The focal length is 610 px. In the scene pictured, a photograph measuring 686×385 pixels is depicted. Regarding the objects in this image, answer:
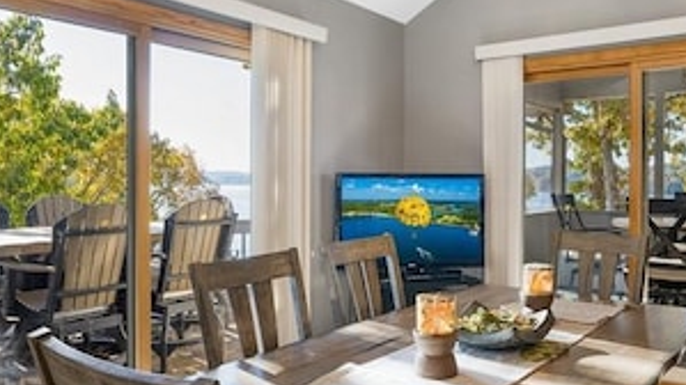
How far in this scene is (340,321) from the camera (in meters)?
4.15

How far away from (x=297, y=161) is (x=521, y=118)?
4.94ft

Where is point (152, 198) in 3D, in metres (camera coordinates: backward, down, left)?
(-3.17, 0.02, 0.93)

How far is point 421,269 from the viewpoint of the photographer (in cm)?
390

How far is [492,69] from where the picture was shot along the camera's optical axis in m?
4.05

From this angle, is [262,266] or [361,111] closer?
[262,266]

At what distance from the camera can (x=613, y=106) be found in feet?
12.2

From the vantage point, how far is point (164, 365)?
328cm

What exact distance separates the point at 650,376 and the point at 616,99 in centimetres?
257

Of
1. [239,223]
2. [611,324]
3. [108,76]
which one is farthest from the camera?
[239,223]

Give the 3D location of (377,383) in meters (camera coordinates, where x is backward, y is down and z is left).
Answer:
(-1.58, 0.48, -0.10)

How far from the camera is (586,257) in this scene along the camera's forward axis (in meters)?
2.66

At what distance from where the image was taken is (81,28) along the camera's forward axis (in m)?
2.88

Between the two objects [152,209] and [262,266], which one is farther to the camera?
[152,209]

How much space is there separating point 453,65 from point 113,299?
2661 mm

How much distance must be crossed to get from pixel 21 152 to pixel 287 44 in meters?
1.55

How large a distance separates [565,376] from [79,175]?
2282 mm

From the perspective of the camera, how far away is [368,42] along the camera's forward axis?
4.26 meters

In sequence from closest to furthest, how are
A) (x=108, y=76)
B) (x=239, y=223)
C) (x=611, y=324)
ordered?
1. (x=611, y=324)
2. (x=108, y=76)
3. (x=239, y=223)

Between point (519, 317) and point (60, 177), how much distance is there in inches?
82.3

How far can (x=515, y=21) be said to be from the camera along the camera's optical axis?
398 centimetres

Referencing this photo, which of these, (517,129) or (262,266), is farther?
(517,129)

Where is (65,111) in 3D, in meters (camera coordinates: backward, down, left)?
(-2.87, -0.37, 1.22)
